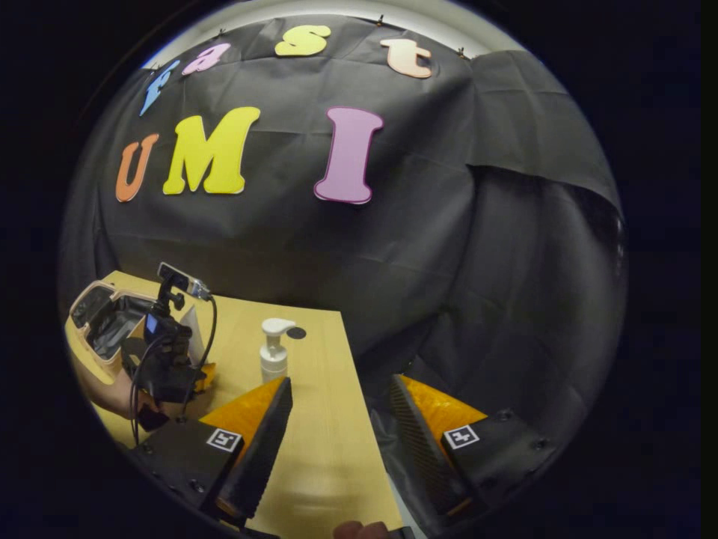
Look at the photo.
- Which is nearer to us in this shot, the point at (229, 230) or the pump bottle at (274, 352)?
- the pump bottle at (274, 352)
- Do you think the point at (380, 126) or the point at (399, 267) is closer to the camera?
- the point at (380, 126)
- need distance the pump bottle at (274, 352) to the point at (137, 263)
- roughly 28.6 inches
- From this vantage point, how far off is the point at (274, 209)?
- roughly 27.4 inches
- Depth estimate for the point at (177, 245), please.
- roughly 26.3 inches
- does the camera sit more than 40 inches from the point at (200, 139)
Write 1 for yes and 0 for no.
- 0
